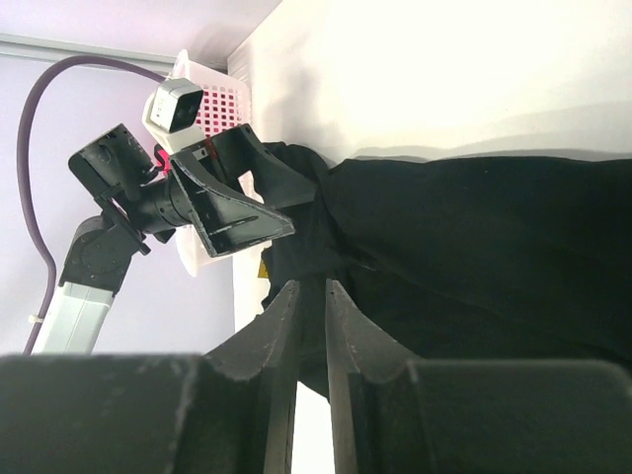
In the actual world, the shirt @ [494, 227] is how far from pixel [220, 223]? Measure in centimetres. Approx. 23.1 centimetres
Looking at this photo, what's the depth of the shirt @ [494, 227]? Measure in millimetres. Approx. 220 millimetres
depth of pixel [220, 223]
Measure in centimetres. Approx. 35.2 centimetres
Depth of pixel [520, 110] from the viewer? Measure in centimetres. Approx. 21.8 centimetres
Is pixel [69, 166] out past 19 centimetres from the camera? Yes
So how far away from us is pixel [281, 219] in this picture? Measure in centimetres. Approx. 33.8 centimetres
